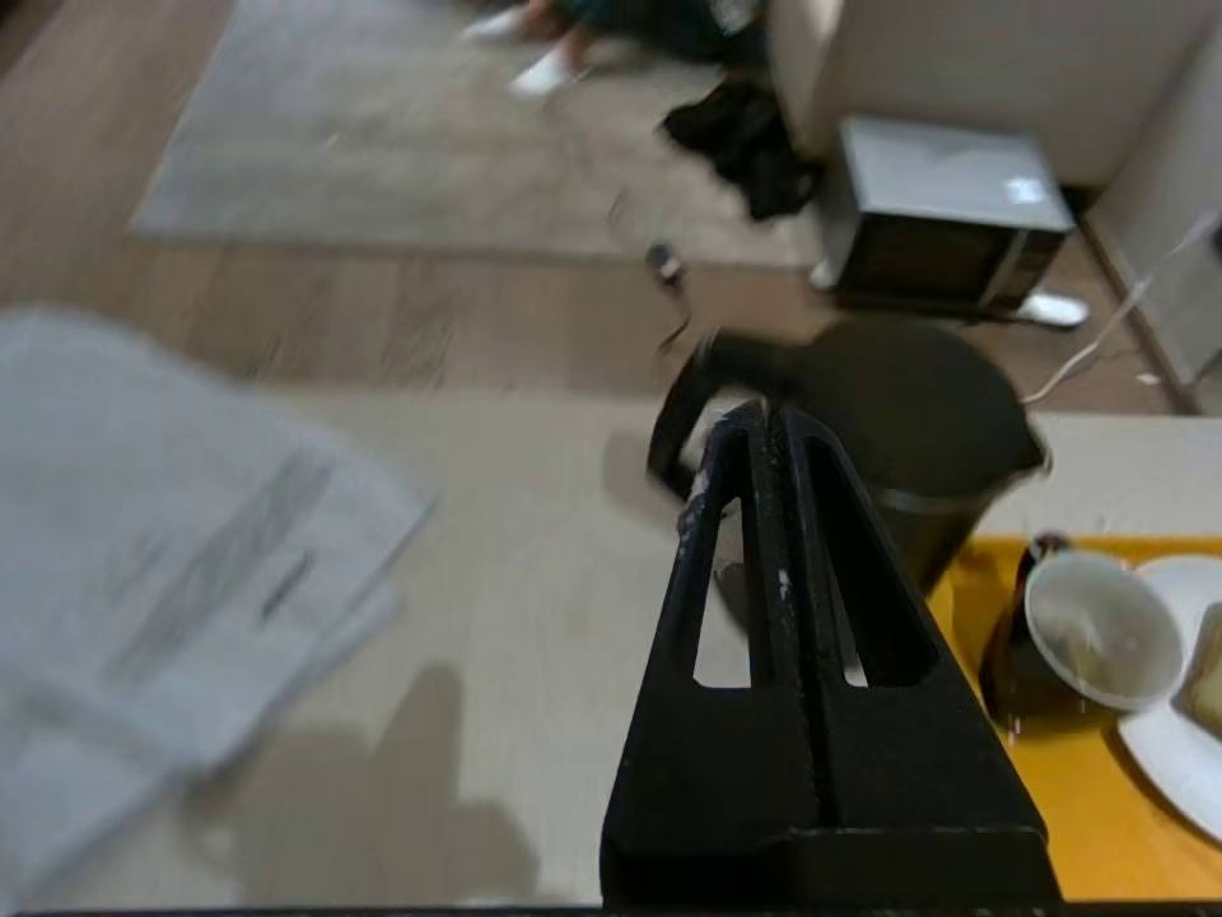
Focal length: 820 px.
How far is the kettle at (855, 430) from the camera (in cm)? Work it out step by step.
True size: about 16.6 cm
Edges: (685, 364), (1007, 489)
Apparent size = sqrt((1007 - 685)^2 + (489 - 364)^2) = 345 px
Depth = focal length * true size / apparent size = 820 * 16.6 / 345 = 39.5 cm
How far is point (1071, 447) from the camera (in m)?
0.632
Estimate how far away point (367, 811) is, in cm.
42.2
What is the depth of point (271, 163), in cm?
196.7
